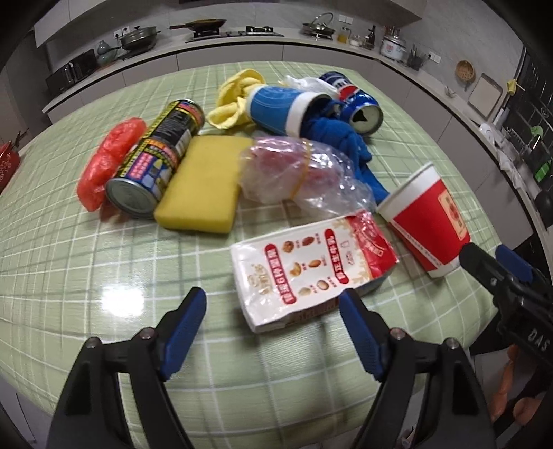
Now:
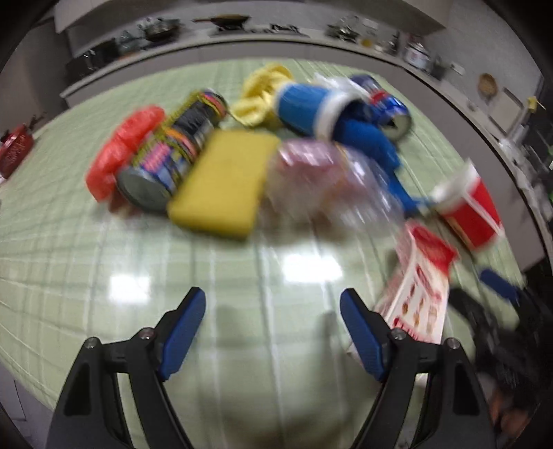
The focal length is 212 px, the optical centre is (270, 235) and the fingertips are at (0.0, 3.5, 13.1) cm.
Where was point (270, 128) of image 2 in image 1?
[245, 131]
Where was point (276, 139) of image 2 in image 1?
[250, 140]
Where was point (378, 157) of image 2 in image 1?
[346, 149]
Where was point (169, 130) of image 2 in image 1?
[150, 139]
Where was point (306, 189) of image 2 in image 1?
[277, 184]
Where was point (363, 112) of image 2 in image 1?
[332, 108]
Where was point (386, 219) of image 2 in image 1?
[356, 208]
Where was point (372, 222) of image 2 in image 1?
[343, 211]
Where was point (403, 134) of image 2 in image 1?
[374, 126]
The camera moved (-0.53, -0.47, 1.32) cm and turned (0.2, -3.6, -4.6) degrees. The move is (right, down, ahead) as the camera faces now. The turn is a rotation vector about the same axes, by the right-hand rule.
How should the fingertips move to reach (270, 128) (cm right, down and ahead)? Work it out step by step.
Same point in image 1: (245, 131)
Lens distortion: small
With the camera's turn undone = (245, 131) rotated by (-0.2, 3.6, 4.6) degrees = (267, 131)
Shift in x = 267 - 270 = -3 px, too small to triangulate
Depth by eye ≈ 22.0 cm
Right of the camera ≈ 0.1 cm
Down from the camera ≈ -12.3 cm
From the fingertips = (right, down, depth) - fingertips = (0.1, -12.3, 22.0) - (0.0, 3.5, 13.1) = (0.1, -15.8, 8.9) cm
If I closed now, would that point be between the fingertips? no
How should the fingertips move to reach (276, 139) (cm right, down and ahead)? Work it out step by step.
Same point in image 1: (250, 140)
Lens distortion: small
With the camera's turn undone = (250, 140) rotated by (-0.2, 3.6, 4.6) degrees = (271, 140)
Shift in x = 271 - 276 = -5 px, too small to triangulate
Depth by eye ≈ 17.9 cm
Right of the camera ≈ 0.6 cm
Down from the camera ≈ -8.8 cm
From the fingertips = (right, down, depth) - fingertips = (0.6, -8.8, 17.9) - (0.0, 3.5, 13.1) = (0.6, -12.3, 4.8) cm
If I closed now, would that point be between the fingertips? no
